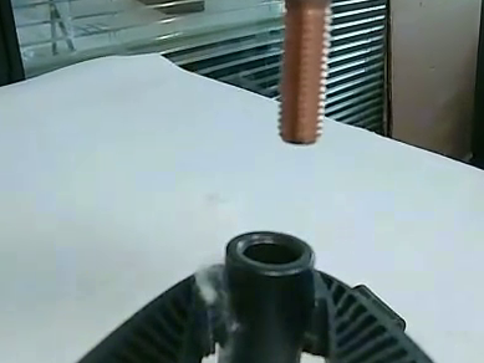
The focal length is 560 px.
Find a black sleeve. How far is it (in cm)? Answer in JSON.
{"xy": [266, 330], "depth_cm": 11.5}
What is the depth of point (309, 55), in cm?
10.0
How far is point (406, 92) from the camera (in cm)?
122.1
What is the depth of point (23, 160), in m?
0.483
